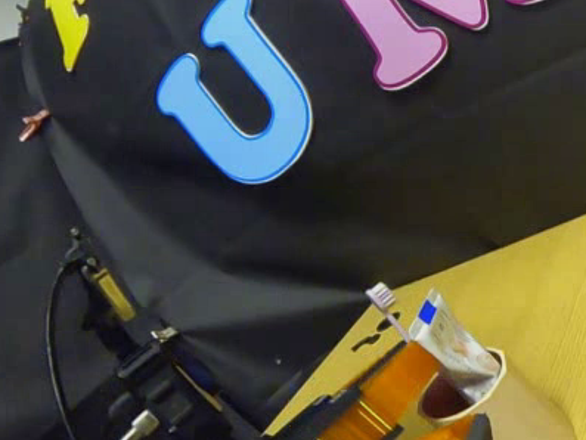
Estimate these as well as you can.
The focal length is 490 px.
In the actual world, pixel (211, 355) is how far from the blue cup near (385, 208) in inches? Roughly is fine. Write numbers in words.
blue cup not visible

Which of these is closer to the viewer: pixel (182, 179) or the cup?
the cup

